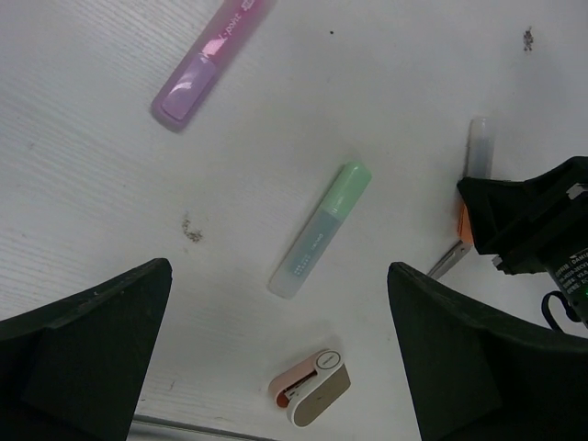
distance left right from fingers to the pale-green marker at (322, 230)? 0.029 m to the right.
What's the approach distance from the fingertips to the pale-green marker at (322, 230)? About 0.089 m.
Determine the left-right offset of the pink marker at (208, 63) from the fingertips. 0.045 m to the left.
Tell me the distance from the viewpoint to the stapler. About 0.278 m.
